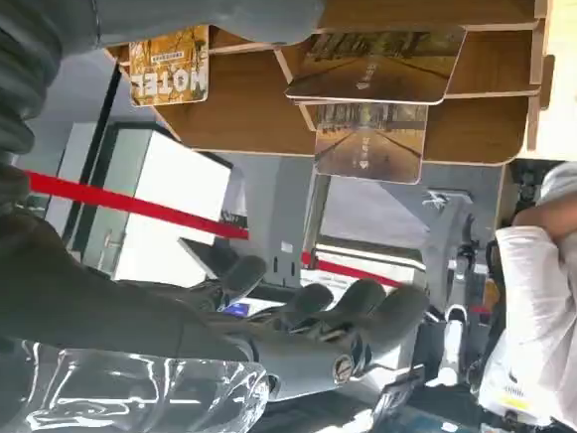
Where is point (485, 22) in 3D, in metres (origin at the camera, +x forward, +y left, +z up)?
(0.140, -0.066, 0.065)

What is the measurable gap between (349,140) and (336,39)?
0.159ft

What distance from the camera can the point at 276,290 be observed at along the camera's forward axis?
1334mm

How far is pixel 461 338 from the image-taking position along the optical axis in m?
1.940

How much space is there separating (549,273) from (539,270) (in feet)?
0.058

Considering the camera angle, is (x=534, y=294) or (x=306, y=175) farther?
(x=306, y=175)

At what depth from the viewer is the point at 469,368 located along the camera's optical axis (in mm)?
1932

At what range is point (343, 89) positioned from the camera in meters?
0.145

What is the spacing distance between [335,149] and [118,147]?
3223 millimetres

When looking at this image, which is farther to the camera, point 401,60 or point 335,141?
point 335,141

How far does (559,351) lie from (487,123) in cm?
69.3

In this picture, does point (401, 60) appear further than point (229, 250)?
No

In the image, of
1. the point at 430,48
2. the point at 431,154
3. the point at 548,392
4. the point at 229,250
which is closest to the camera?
the point at 430,48

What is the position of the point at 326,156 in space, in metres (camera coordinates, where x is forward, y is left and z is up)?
(0.208, -0.019, 0.029)

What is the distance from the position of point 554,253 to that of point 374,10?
29.09 inches

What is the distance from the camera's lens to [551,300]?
70.9 centimetres

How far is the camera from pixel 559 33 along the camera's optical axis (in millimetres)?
291

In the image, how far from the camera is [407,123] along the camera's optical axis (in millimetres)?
184

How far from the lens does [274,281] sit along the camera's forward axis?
1.345m

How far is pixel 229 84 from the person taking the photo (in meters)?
0.251

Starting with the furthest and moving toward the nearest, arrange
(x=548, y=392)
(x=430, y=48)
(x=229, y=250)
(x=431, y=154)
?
(x=229, y=250)
(x=548, y=392)
(x=431, y=154)
(x=430, y=48)

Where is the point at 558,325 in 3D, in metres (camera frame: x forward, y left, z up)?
(0.699, -0.463, -0.187)

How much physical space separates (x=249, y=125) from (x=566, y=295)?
2.343ft
